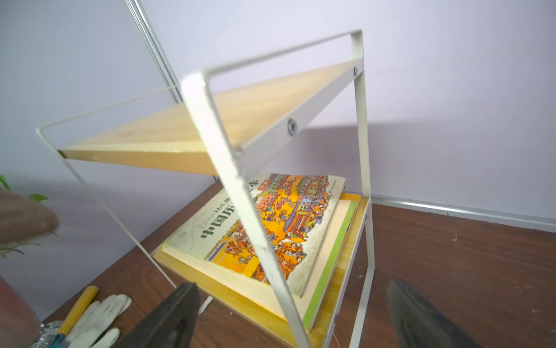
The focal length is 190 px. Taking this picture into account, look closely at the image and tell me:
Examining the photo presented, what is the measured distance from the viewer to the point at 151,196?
714 mm

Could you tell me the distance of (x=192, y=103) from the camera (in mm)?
69

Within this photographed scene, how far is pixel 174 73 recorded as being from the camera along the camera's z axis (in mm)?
702

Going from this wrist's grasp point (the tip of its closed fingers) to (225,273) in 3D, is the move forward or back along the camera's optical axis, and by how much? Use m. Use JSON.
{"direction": "forward", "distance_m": 0.136}

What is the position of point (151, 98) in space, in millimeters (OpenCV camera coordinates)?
(-447, -240, 673)

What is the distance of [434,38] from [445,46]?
0.071 ft

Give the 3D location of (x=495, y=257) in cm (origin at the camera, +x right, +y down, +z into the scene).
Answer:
(38.1, 13.8, 34.2)

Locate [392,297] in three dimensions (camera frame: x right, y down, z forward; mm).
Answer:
(49, 51, 85)

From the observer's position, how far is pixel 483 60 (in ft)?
1.01

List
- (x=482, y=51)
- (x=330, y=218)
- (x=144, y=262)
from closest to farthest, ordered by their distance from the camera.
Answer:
1. (x=330, y=218)
2. (x=482, y=51)
3. (x=144, y=262)

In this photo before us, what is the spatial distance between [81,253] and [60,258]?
41 mm

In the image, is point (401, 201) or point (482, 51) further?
point (401, 201)

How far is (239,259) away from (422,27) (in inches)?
17.50

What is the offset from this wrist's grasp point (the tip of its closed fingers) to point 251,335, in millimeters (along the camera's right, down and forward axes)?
(-49, 208, 238)

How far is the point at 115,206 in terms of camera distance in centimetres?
63.6

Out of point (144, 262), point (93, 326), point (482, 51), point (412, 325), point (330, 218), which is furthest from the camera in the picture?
point (144, 262)

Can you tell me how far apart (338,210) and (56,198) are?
2.427 ft

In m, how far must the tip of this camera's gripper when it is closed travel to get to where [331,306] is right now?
0.12

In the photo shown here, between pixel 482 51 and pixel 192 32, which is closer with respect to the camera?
pixel 482 51

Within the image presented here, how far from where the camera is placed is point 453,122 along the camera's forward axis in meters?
0.37

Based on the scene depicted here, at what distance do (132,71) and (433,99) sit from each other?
2.711 ft

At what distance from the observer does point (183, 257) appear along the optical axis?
269 mm

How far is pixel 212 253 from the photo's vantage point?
0.26 meters

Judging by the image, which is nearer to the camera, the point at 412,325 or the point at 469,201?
the point at 412,325

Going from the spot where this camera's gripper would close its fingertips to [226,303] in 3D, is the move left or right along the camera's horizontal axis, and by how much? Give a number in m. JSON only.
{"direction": "left", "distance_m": 0.060}

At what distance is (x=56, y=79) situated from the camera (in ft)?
1.66

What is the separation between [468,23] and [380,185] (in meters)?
0.33
